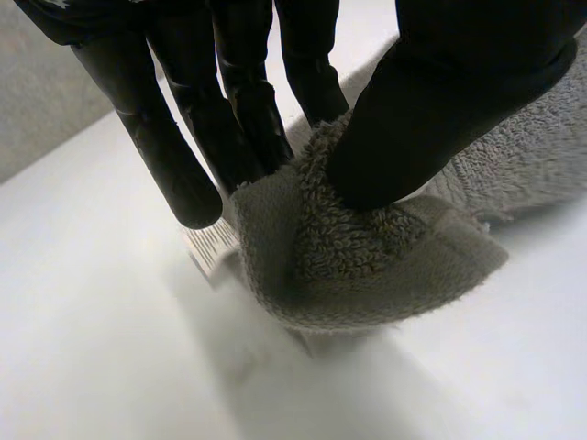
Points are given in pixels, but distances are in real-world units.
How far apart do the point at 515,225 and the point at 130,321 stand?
0.259 meters

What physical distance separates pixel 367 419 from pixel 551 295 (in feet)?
0.342

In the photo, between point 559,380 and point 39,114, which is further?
point 39,114

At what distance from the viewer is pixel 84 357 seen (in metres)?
0.254

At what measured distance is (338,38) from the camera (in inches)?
18.15

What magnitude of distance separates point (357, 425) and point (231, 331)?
93 millimetres

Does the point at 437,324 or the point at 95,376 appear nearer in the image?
the point at 437,324

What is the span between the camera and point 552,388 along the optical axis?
5.77 inches

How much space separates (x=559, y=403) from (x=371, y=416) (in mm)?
75

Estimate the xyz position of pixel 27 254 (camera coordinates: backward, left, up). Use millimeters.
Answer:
(-384, 287, -34)

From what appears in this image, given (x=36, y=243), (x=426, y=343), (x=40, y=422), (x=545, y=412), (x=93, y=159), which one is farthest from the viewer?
(x=93, y=159)

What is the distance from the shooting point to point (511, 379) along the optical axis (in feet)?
0.504

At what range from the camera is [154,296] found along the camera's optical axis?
0.268 meters

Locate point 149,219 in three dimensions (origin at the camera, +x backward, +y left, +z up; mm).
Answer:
(-339, 137, 3)

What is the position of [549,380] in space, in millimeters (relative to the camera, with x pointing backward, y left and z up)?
(-148, -106, -66)

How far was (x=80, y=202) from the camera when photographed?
41.7 centimetres

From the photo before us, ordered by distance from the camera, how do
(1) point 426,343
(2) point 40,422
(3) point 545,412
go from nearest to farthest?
(3) point 545,412 → (1) point 426,343 → (2) point 40,422

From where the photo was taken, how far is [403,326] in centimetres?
18.5

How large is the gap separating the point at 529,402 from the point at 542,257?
7.3cm

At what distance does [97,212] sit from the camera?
386 millimetres

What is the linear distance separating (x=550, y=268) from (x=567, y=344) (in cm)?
3.9

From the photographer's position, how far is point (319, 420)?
0.171 m

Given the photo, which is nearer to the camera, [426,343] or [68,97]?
[426,343]
